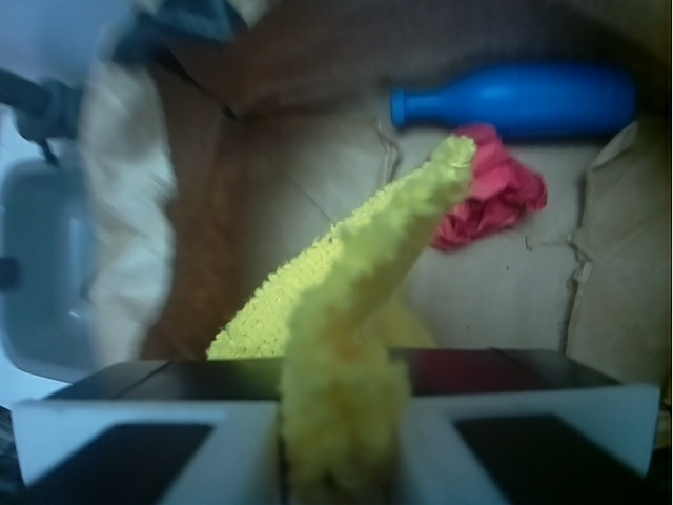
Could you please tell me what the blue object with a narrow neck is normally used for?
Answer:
It looks like a bottle, which is normally used for holding liquids.
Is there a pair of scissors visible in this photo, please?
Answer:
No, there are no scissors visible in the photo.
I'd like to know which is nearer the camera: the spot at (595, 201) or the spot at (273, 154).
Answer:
the spot at (595, 201)
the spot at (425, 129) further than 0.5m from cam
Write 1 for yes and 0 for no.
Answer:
0
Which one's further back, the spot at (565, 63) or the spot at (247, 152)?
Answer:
the spot at (247, 152)
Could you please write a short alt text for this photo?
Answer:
A gripper holds a fuzzy yellow cloth above a cardboard box with other items inside.
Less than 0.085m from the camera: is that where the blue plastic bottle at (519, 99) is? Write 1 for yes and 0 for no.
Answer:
0
